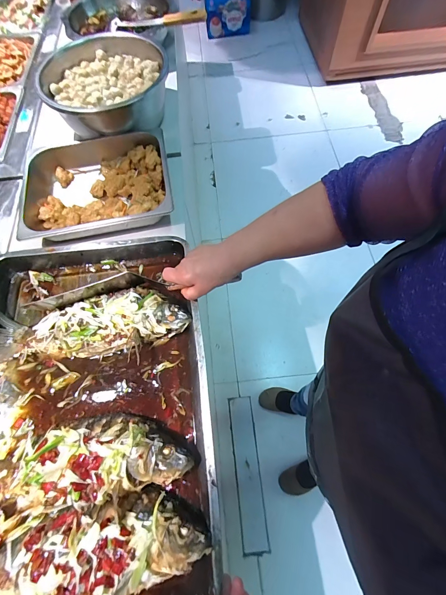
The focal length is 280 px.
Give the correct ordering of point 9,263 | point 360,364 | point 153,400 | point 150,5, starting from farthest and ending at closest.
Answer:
point 150,5, point 9,263, point 153,400, point 360,364

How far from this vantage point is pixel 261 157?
5.975ft

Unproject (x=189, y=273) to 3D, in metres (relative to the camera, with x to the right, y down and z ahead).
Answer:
(-0.056, -0.040, 0.471)

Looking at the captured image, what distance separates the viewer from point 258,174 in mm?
1823

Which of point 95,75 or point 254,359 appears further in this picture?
point 254,359

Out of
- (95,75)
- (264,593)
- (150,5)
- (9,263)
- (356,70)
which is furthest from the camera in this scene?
(356,70)

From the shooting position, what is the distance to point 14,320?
21.86 inches

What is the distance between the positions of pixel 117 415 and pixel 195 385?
0.134 meters

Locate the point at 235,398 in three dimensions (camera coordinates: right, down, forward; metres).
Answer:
(0.054, 0.448, 1.261)

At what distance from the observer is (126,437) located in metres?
0.415

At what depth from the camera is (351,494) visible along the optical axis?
202mm

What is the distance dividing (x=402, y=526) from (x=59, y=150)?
84.9 centimetres

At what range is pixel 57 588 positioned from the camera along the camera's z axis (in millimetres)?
360

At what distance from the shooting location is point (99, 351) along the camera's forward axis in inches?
19.97

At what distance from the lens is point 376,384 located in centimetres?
20.4

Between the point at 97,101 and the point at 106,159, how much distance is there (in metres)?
0.123

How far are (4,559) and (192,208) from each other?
1446 mm

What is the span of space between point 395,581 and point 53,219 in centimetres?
73.8

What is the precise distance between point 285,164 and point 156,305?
1623 mm

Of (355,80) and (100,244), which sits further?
(355,80)

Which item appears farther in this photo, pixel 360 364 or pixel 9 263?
pixel 9 263

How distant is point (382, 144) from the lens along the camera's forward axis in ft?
6.086

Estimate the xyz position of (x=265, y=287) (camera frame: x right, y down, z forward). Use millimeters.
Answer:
(215, -50, 1434)
